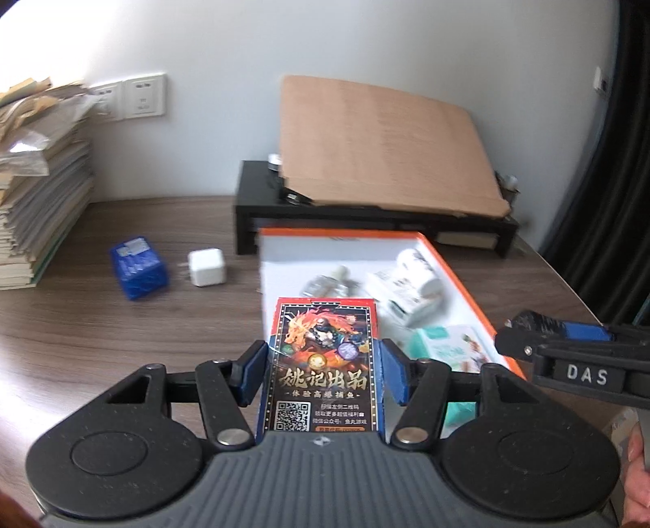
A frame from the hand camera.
**Question:** Who is nearer to the camera, the spot at [371, 352] or the spot at [400, 369]? Return JSON.
**Answer:** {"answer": "spot at [400, 369]"}

**Question:** How much distance separates the camera from the spot at [235, 104]? Report lengths in centimeters. Return JSON.
**Answer:** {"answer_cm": 46.0}

**Question:** From the camera's point of view, which is nearer: the spot at [336, 54] or the spot at [206, 186]? Return JSON.
**Answer:** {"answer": "spot at [336, 54]"}

**Question:** I want to know how far the spot at [68, 258] is from the camera. Report lengths in centimeters. Return JSON.
**Answer:** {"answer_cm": 34.5}

**Question:** What's the distance to the spot at [454, 109] from the camera position? Report lengths in centimeters. Return JSON.
**Answer:** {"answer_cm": 51.0}

**Question:** What's the distance between the spot at [68, 258] and the spot at [371, 352]? Report lengths in centimeters. Return JSON.
**Answer:** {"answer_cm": 47.2}

